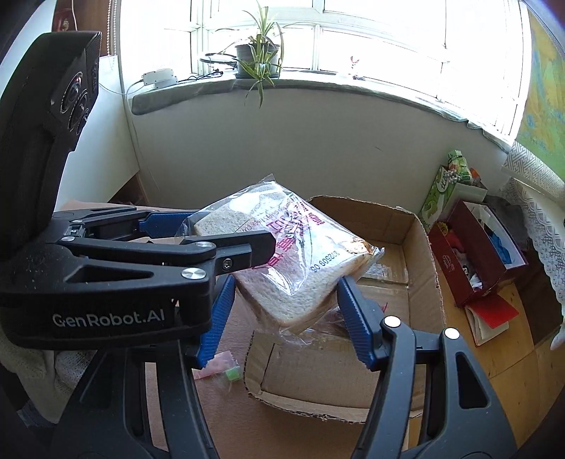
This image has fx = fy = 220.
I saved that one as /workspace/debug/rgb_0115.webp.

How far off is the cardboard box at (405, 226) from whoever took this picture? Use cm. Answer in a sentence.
The cardboard box at (405, 226) appears at a camera distance of 28.3 cm.
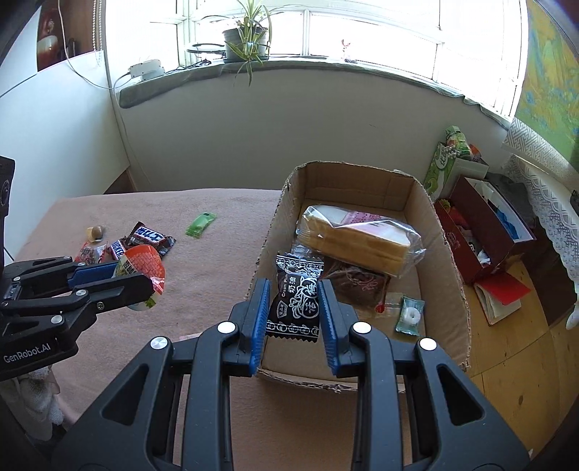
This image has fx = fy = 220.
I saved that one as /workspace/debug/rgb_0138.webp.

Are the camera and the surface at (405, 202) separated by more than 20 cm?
Yes.
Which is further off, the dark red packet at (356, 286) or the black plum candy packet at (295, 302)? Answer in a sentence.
Of the dark red packet at (356, 286) and the black plum candy packet at (295, 302), the one with the larger depth is the dark red packet.
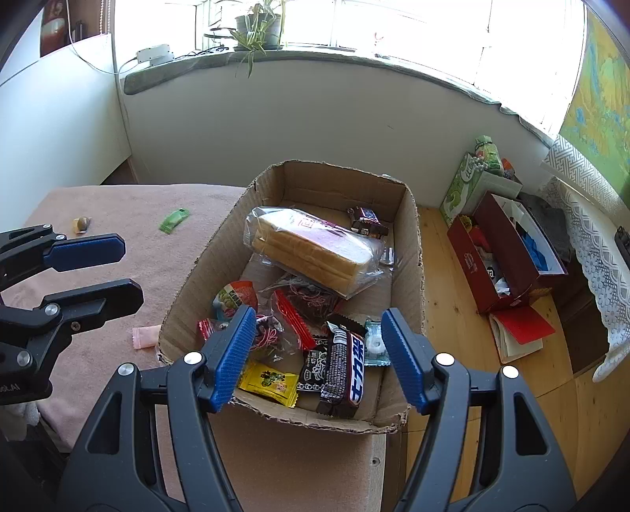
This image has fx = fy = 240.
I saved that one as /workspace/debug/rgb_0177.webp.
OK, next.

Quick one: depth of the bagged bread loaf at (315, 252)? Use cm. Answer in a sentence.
The scene depth at the bagged bread loaf at (315, 252) is 18.6 cm.
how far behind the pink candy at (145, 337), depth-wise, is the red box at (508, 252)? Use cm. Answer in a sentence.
The front-to-back separation from the pink candy at (145, 337) back to the red box at (508, 252) is 30.3 cm.
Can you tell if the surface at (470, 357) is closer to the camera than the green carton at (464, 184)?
Yes.
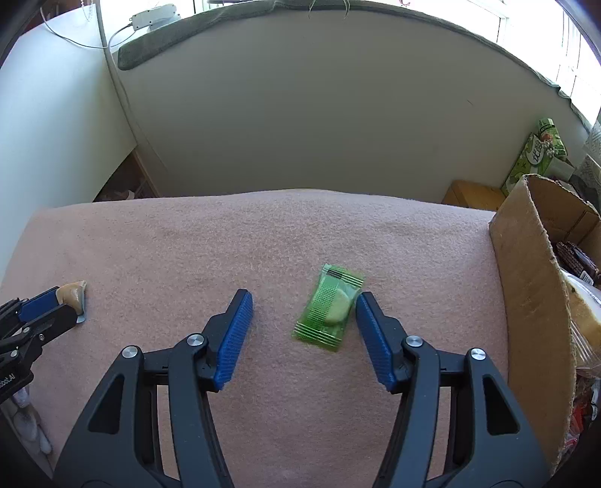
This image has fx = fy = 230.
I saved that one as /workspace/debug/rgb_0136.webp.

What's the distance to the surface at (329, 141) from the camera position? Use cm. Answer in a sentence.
Looking through the camera, the surface at (329, 141) is about 52.3 cm away.
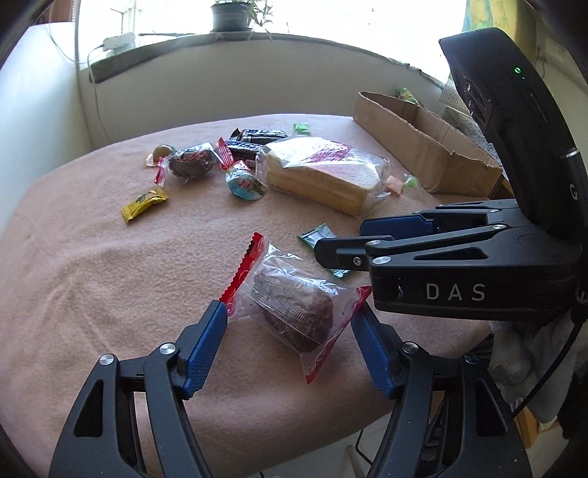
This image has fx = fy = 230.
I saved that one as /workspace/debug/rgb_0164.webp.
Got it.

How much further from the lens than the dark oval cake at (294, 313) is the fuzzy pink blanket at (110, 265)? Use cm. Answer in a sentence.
The distance from the camera to the fuzzy pink blanket at (110, 265) exceeds that to the dark oval cake at (294, 313) by 3.3 cm.
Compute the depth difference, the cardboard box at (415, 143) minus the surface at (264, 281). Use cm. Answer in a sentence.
Relative to the surface at (264, 281), the cardboard box at (415, 143) is further back by 11.3 cm.
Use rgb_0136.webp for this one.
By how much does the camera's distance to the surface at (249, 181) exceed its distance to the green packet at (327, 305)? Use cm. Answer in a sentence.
Along the optical axis, the surface at (249, 181) is offset behind the green packet at (327, 305) by 51.6 cm.
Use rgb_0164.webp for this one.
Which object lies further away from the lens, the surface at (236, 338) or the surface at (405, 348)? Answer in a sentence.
Of the surface at (236, 338) and the surface at (405, 348), the one with the larger depth is the surface at (236, 338).
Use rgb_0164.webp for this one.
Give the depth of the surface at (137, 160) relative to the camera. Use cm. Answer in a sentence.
The surface at (137, 160) sits 23.5 cm from the camera.
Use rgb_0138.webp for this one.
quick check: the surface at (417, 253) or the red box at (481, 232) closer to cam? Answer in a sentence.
When the surface at (417, 253) and the red box at (481, 232) are compared by distance to the camera, the closer is the surface at (417, 253).
